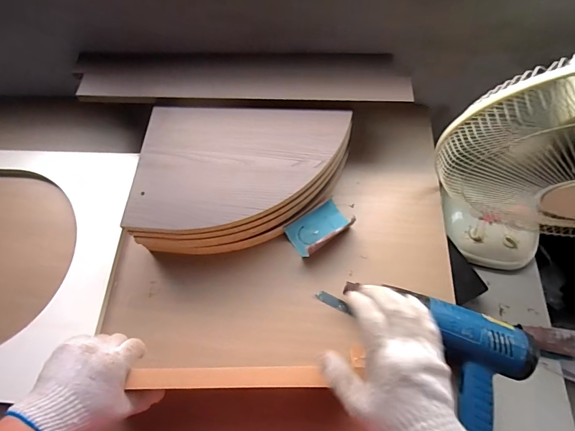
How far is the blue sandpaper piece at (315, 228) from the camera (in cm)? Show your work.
Edges: (299, 255), (353, 215)
Physical size ≈ 12.0 cm
Size in the image = √((353 − 299)² + (255 − 215)²) = 67 px
Focal length ≈ 360 px
Distance from the camera = focal length × physical size / size in the image = 360 × 12.0 / 67 = 64.5 cm
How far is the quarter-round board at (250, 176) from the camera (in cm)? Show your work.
Edges: (142, 146), (338, 150)
Physical size ≈ 34.2 cm
Size in the image = √((338 − 142)² + (150 − 146)²) = 196 px
Distance from the camera = focal length × physical size / size in the image = 360 × 34.2 / 196 = 62.8 cm
